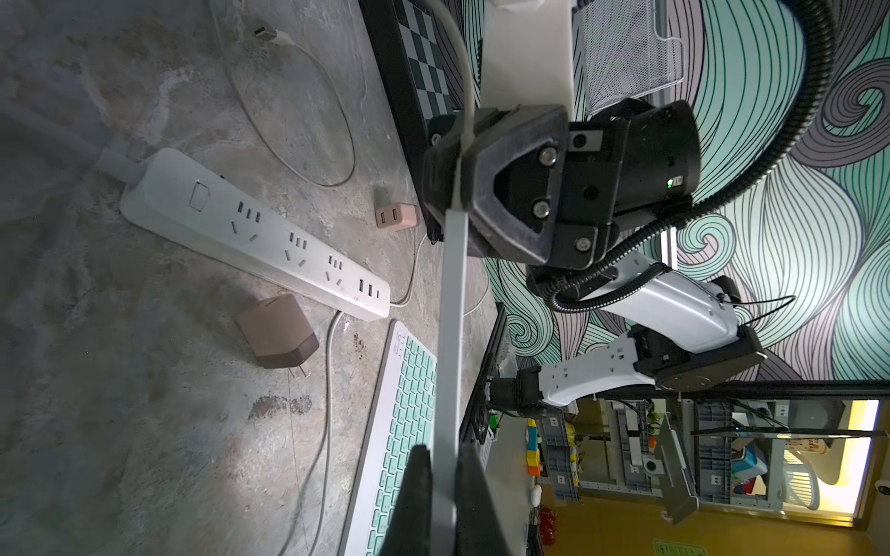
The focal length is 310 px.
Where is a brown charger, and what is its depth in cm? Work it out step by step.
Location: (273, 325)
Edges: (261, 301), (296, 365)
Span in the image = √((296 - 261)² + (365 - 301)²) = 73 px
True span ≈ 4.9 cm
Depth = focal length × true span / span in the image = 310 × 4.9 / 73 = 20.8 cm
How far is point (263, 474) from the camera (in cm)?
22.6
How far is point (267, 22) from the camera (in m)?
0.282
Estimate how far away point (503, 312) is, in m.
0.895
